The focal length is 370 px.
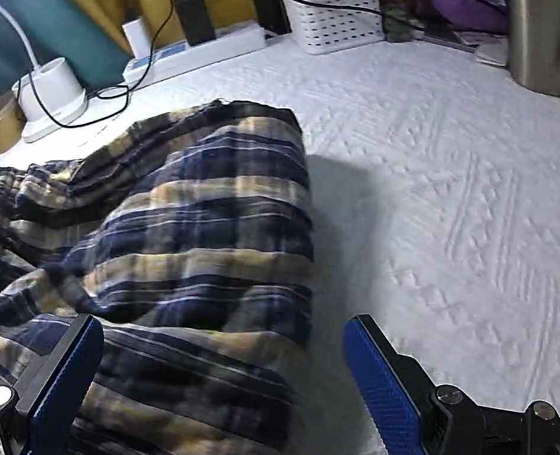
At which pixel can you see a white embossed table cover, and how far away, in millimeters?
(493,244), 175 millimeters

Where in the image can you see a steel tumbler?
[542,7]

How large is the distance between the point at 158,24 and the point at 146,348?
44.2 cm

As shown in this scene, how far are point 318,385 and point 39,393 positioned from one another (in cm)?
11.5

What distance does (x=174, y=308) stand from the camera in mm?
144

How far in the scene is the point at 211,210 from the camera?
17.2cm

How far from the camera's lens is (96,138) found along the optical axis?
350mm

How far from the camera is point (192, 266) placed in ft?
0.515

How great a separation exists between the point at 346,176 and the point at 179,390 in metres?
0.165

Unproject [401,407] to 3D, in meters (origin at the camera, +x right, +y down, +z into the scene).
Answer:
(0.030, 0.041, 0.075)

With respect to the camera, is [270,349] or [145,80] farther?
[145,80]

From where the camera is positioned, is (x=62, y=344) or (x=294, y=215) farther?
(x=294, y=215)

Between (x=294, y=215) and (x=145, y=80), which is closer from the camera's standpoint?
(x=294, y=215)

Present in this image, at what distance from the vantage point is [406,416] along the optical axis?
0.236ft

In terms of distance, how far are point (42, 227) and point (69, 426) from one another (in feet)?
0.540

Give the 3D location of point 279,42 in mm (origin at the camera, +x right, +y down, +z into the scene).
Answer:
(6, -228, 416)

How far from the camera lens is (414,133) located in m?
0.247

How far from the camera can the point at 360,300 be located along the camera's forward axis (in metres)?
0.173

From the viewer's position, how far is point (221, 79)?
0.375m
